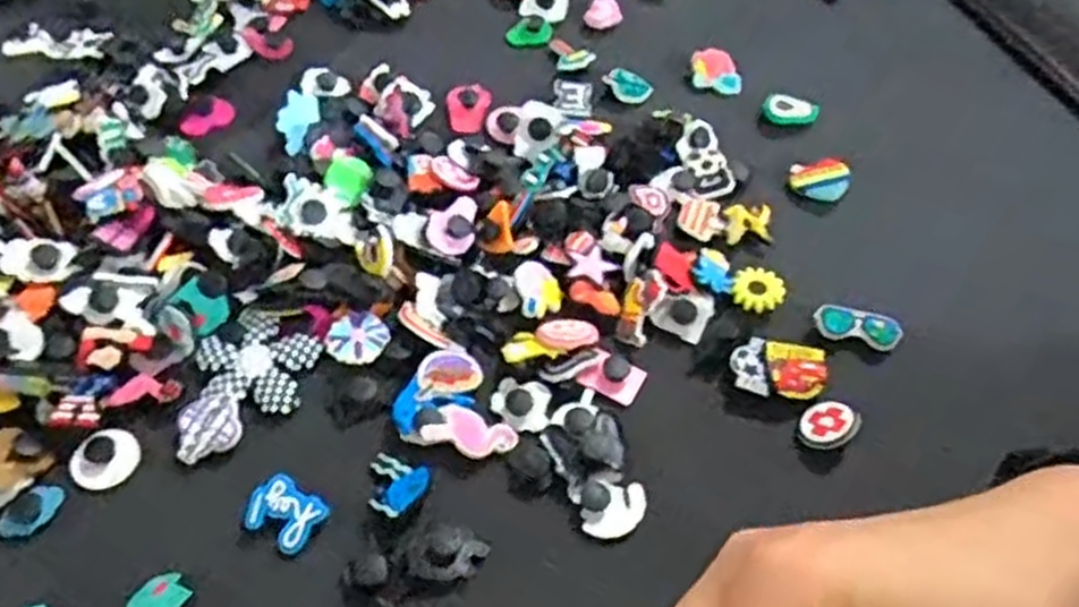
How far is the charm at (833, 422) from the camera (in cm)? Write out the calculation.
Edges: (797, 423), (862, 423)
Actual size ≈ 2.6 cm
Apparent size = 862 - 797 = 65 px
Focal length ≈ 880 px
Depth = focal length × actual size / apparent size = 880 × 2.6 / 65 = 35.2 cm
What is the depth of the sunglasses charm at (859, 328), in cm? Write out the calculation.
Edges: (812, 316), (902, 338)
Actual size ≈ 4.1 cm
Apparent size = √((902 - 812)² + (338 - 316)²) = 93 px
Depth = focal length × actual size / apparent size = 880 × 4.1 / 93 = 38.8 cm
